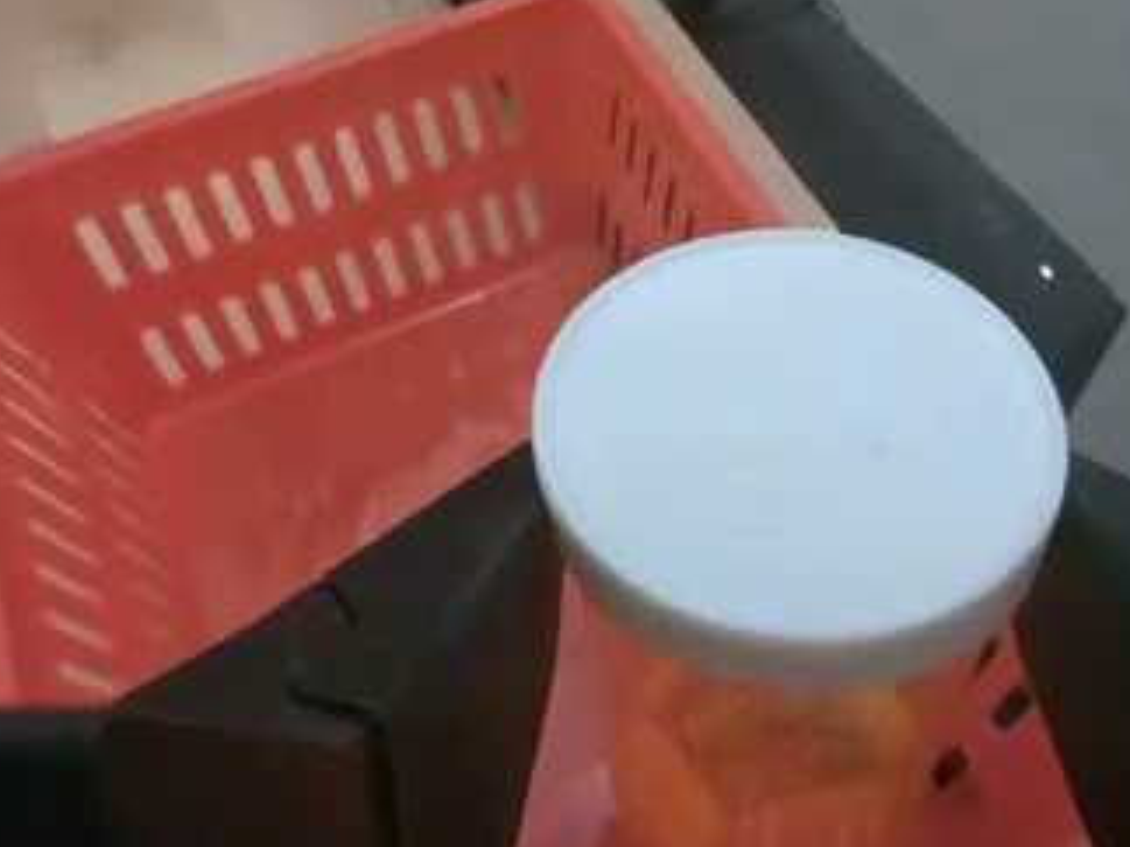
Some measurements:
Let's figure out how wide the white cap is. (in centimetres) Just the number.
4.1
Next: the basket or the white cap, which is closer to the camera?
white cap
